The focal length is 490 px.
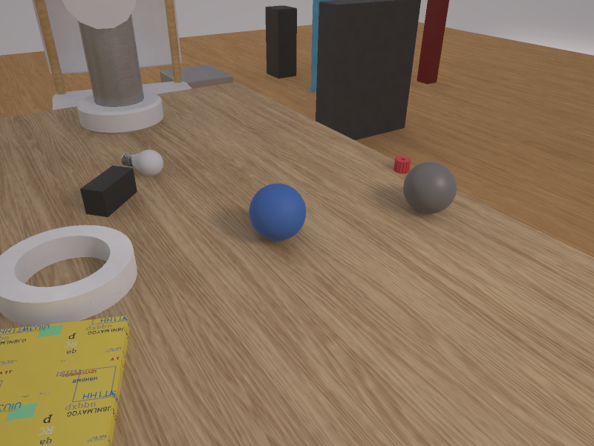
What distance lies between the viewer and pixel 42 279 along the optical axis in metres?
0.433

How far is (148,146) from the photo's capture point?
0.702m

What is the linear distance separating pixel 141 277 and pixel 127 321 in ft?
0.227

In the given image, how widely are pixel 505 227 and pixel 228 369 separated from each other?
1.102 ft

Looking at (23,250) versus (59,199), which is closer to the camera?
(23,250)

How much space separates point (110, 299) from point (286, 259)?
0.159 m

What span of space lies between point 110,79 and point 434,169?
0.497m

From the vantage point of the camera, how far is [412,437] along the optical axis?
11.83 inches

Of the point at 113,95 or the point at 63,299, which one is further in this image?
the point at 113,95

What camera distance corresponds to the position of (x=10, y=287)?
38.4 centimetres

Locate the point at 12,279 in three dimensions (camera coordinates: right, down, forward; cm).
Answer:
(-22.9, 4.6, 39.2)

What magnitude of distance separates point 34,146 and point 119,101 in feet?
0.450

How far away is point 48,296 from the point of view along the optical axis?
1.232ft

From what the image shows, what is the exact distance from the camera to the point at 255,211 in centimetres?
46.4

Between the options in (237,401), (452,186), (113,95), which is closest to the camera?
(237,401)

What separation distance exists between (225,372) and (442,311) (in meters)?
0.184

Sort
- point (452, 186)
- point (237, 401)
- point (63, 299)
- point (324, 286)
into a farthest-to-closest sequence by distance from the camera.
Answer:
1. point (452, 186)
2. point (324, 286)
3. point (63, 299)
4. point (237, 401)

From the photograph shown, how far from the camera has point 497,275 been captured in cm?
44.4

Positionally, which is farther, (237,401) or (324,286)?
(324,286)

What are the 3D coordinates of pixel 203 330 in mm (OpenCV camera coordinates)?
(-73, 84, 379)

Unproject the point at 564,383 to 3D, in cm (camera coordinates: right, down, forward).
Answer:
(18.6, 11.1, 33.8)

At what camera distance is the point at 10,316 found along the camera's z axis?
0.383 meters

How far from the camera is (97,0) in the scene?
0.654 meters
